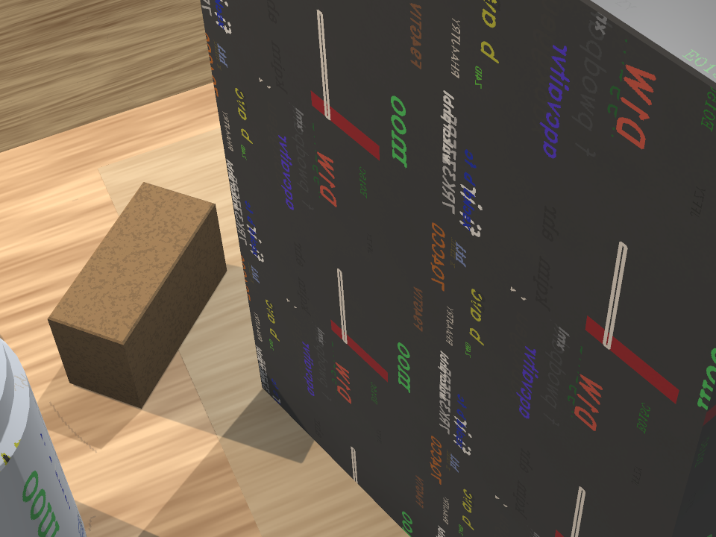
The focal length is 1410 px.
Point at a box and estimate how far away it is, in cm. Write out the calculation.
Position in the image: (139, 294)
Endpoints: (80, 386), (196, 198)
Apparent size = sqrt((196 - 80)^2 + (386 - 198)^2) = 221 px
Actual size ≈ 9.3 cm
Distance from the camera = focal length * actual size / apparent size = 1410 * 9.3 / 221 = 59.3 cm
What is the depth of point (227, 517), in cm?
55.5
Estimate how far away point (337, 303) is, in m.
0.475
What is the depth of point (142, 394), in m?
0.584
